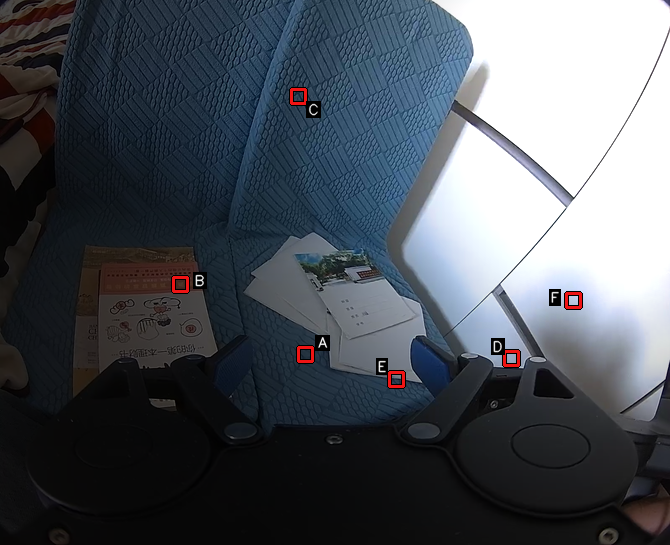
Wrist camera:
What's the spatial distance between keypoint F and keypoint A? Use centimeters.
About 45.7 centimeters.
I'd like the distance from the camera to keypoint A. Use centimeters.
Looks like 43.2 centimeters.
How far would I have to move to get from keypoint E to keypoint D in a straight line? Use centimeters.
Looks like 26.0 centimeters.
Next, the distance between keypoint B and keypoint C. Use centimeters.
roughly 32.1 centimeters
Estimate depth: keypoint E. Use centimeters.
I'd estimate 45.5 centimeters.
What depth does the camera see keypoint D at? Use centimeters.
Approximately 52.4 centimeters.
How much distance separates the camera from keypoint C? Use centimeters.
Its depth is about 42.1 centimeters.
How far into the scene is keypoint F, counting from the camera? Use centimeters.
41.9 centimeters from the camera.
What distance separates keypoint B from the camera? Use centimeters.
About 38.3 centimeters.
